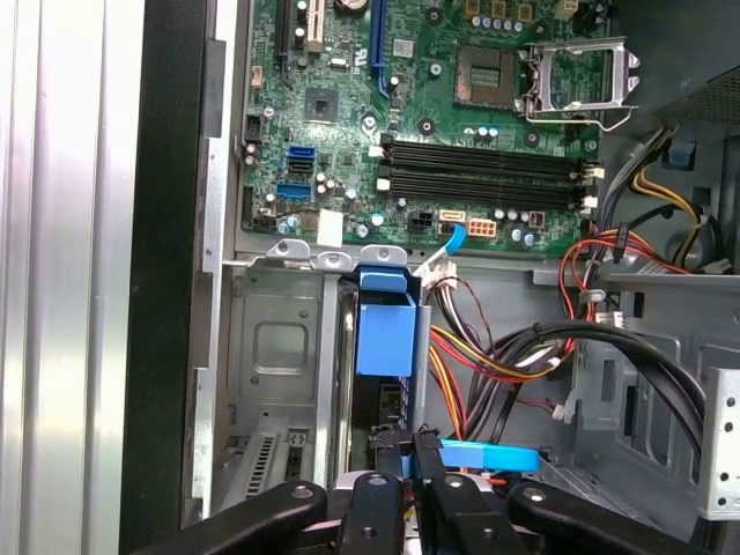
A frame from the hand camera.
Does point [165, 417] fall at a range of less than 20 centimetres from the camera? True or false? true
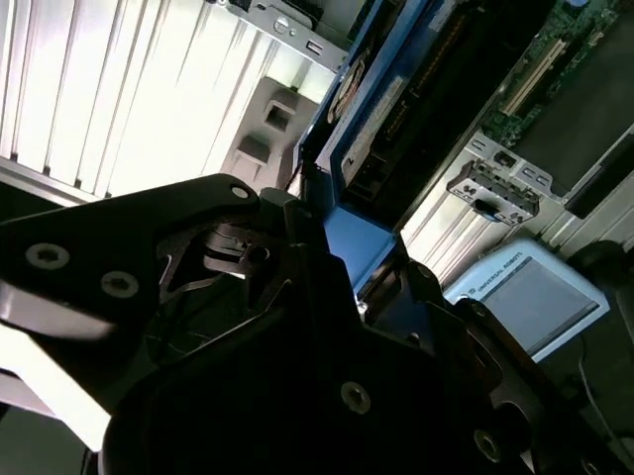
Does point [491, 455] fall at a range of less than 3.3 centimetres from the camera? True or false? false
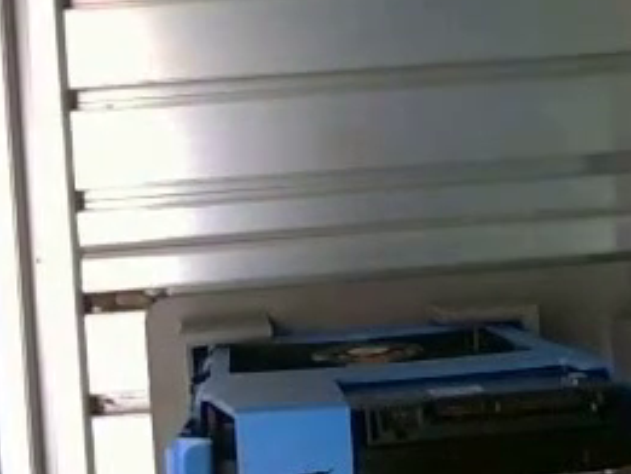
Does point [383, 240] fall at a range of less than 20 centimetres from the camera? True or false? false
